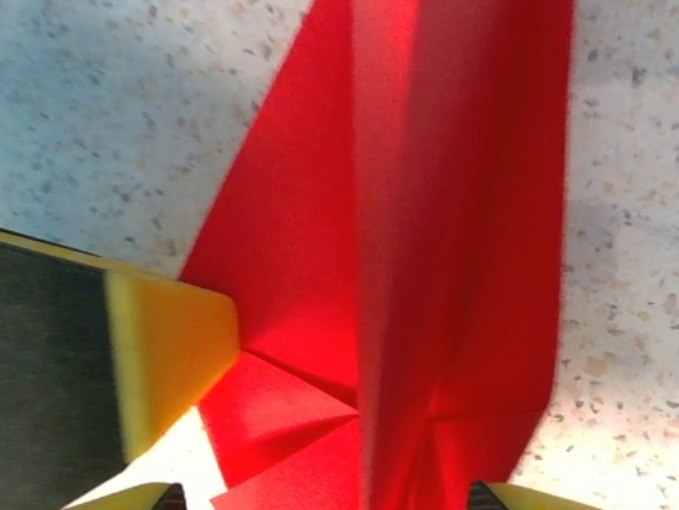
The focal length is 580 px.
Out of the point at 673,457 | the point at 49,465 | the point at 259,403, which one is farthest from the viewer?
the point at 259,403

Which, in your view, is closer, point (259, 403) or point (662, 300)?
point (662, 300)

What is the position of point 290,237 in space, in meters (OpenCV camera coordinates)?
(-0.012, -0.004, 0.140)

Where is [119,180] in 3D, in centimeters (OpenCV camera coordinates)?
(-6.2, -2.1, 16.2)

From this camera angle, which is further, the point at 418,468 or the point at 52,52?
the point at 52,52

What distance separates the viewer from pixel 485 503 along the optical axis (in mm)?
83

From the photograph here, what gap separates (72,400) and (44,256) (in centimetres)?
2.5

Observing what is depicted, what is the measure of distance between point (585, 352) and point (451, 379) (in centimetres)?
2.9

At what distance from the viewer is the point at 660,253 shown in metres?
0.120

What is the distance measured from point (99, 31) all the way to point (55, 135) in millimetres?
33

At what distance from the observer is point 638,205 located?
0.399ft

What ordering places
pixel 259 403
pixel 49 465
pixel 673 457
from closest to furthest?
1. pixel 49 465
2. pixel 673 457
3. pixel 259 403

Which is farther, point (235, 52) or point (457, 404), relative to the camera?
point (235, 52)

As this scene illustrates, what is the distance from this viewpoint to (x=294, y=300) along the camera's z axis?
13.9 cm

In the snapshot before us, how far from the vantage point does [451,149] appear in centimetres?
12.5

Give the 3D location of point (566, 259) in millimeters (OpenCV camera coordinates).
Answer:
(49, 1, 126)

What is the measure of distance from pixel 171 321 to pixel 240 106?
2.57 inches

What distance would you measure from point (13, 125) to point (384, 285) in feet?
0.415

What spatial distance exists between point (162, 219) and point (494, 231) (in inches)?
3.47

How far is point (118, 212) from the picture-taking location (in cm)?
16.2

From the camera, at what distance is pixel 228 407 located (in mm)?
145

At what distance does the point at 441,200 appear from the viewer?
126 mm

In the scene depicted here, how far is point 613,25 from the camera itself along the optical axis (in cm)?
12.3
